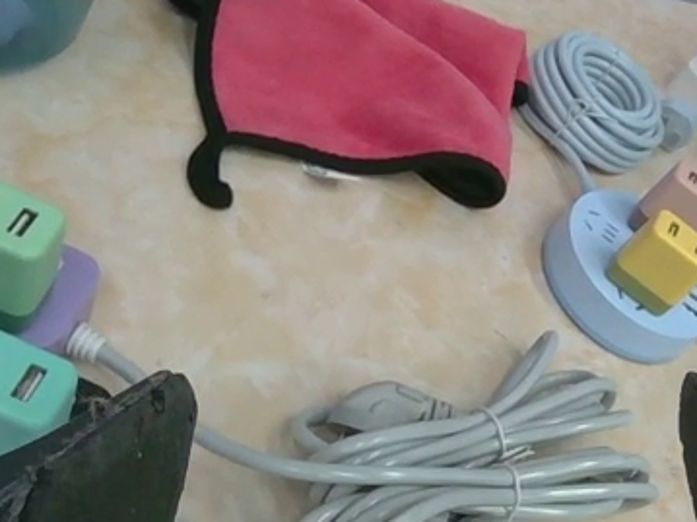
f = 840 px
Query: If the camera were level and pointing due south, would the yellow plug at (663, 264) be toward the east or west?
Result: west
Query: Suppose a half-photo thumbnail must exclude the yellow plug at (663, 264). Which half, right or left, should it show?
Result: left
